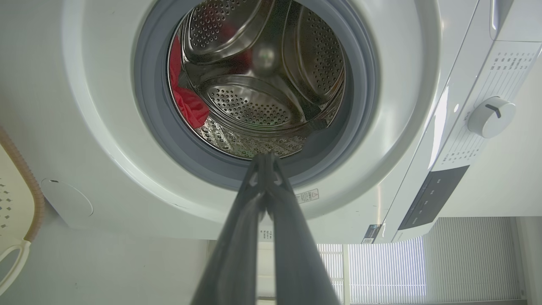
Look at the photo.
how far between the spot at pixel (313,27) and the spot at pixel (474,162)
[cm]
about 48.3 centimeters

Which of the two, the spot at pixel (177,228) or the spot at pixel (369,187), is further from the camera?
the spot at pixel (177,228)

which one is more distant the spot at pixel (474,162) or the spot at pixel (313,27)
the spot at pixel (313,27)

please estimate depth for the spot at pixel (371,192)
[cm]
about 36.7 centimeters

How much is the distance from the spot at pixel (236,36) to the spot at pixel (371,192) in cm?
about 54.8 centimeters

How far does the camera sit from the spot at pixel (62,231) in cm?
about 48.3 centimeters

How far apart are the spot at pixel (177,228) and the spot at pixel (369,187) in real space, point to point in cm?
about 39.5 centimeters

